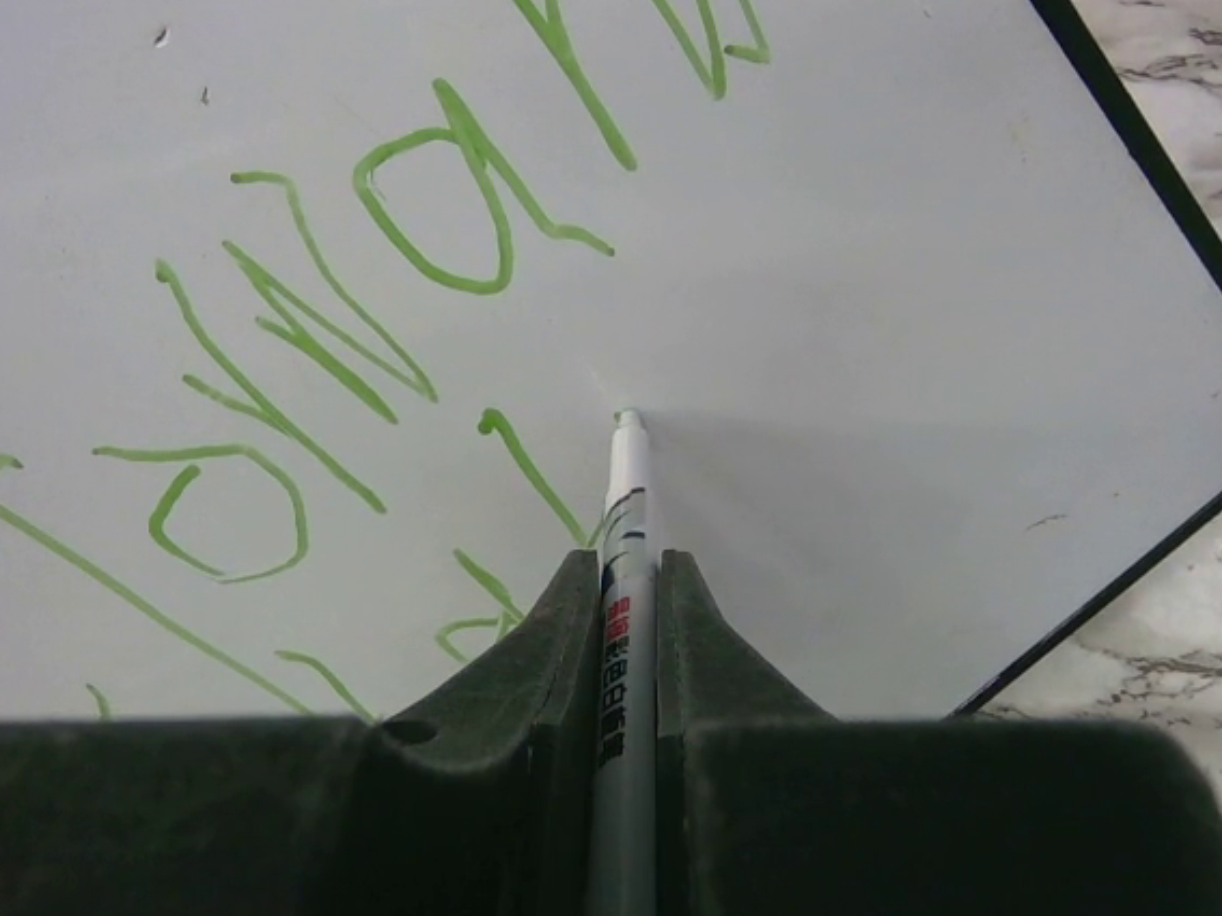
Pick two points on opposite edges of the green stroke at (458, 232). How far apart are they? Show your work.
Actual size ≈ 2.7 cm
Endpoints: (420, 271), (516, 175)
Size in the image = √((516 − 420)² + (271 − 175)²) = 136 px
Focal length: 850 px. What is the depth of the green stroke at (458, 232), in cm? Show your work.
Distance = focal length × actual size ÷ size in the image = 850 × 2.7 ÷ 136 = 16.9 cm
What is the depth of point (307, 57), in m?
0.147
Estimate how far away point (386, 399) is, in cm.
18.1
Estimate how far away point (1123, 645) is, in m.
0.263
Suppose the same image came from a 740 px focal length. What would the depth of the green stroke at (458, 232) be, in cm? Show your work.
Distance = focal length × actual size ÷ size in the image = 740 × 2.7 ÷ 136 = 14.7 cm
